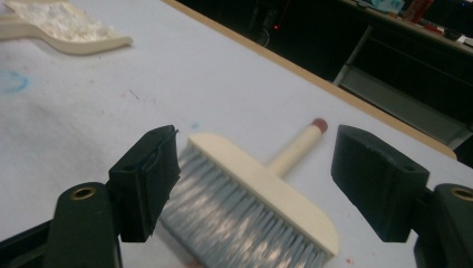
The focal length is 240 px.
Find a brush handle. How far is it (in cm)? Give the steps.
Pixel: (302, 143)
Endpoints: (292, 141), (305, 154)
Span in pixels = √((305 − 292)² + (154 − 141)²) = 18 px
True span ≈ 2.0 cm
Distance = focal length × true span ÷ span in pixels = 240 × 2.0 ÷ 18 = 26.7 cm
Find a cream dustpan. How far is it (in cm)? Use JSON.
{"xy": [46, 19], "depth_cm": 32.9}
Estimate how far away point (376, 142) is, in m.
0.08
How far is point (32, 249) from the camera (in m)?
0.06
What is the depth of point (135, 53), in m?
0.37
